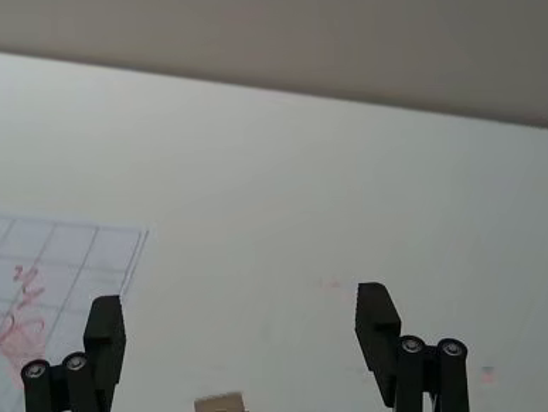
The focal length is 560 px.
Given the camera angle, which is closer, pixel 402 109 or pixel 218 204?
pixel 218 204

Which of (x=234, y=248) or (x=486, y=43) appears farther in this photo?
(x=486, y=43)

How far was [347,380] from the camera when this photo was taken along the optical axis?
0.901 ft

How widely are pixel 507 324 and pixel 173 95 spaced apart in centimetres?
27.3

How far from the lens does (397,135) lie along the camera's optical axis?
40.7 cm

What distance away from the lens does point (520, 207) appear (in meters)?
0.370

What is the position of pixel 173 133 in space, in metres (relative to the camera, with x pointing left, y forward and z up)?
(0.072, 0.394, 0.052)

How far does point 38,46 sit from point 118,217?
20.9 centimetres

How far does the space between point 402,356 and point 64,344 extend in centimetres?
17.9

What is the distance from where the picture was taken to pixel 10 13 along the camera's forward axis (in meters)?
0.430

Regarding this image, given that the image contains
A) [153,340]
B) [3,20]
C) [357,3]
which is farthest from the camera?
[3,20]

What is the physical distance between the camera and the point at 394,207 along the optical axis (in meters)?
0.365

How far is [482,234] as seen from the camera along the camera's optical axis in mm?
353

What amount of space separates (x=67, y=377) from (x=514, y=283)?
0.866ft

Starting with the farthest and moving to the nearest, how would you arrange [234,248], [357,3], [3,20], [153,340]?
1. [3,20]
2. [357,3]
3. [234,248]
4. [153,340]

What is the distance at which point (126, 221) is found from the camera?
0.335m

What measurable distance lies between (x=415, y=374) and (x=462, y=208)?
239 millimetres

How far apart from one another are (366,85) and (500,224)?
142mm

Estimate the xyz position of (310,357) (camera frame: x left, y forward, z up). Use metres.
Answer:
(-0.017, 0.282, -0.074)

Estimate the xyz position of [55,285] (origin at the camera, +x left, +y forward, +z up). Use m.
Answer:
(0.117, 0.293, -0.043)

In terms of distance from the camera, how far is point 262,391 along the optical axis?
26.6 cm

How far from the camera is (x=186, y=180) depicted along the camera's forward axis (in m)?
0.366
